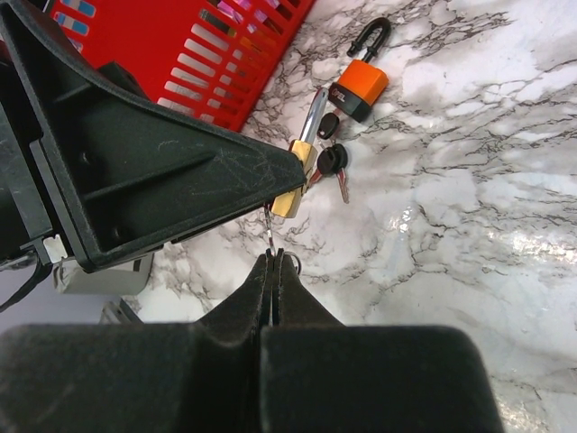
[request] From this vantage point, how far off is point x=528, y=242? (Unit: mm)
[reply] Its depth is about 199 mm.
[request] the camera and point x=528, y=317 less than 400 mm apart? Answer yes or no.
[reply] yes
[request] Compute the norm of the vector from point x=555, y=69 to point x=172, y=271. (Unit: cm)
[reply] roughly 46.5 cm
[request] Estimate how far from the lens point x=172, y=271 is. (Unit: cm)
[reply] Point x=172, y=271 sits about 49.8 cm away.
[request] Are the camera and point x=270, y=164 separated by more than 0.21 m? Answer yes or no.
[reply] no
